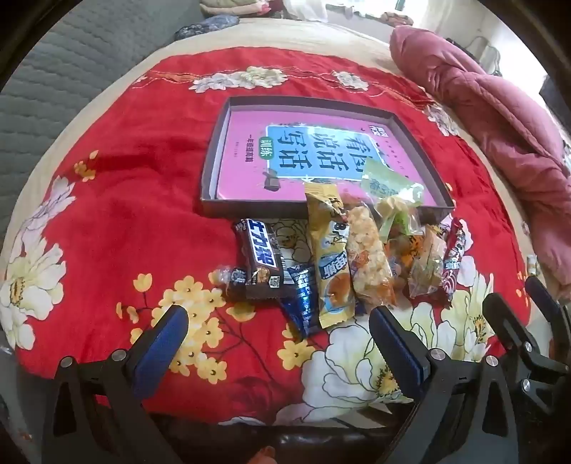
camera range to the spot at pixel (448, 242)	20 cm
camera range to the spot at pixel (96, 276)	17 cm
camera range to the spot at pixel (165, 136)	26 cm
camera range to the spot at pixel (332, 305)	16 cm
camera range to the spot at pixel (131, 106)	31 cm
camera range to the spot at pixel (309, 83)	39 cm
